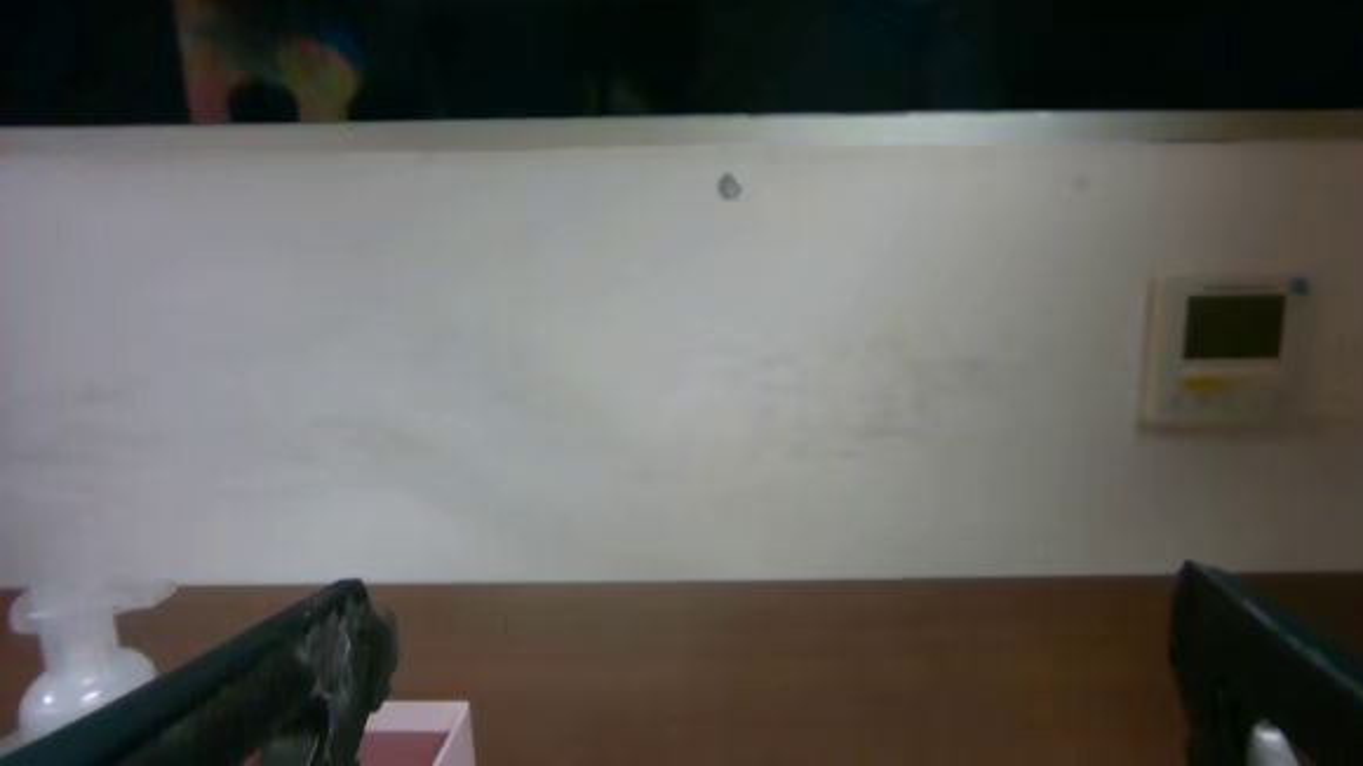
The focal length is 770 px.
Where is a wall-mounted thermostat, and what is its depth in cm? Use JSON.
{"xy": [1225, 318], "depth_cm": 60.4}
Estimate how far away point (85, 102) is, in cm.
63.6
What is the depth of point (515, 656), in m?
0.55
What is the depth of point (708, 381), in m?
0.63
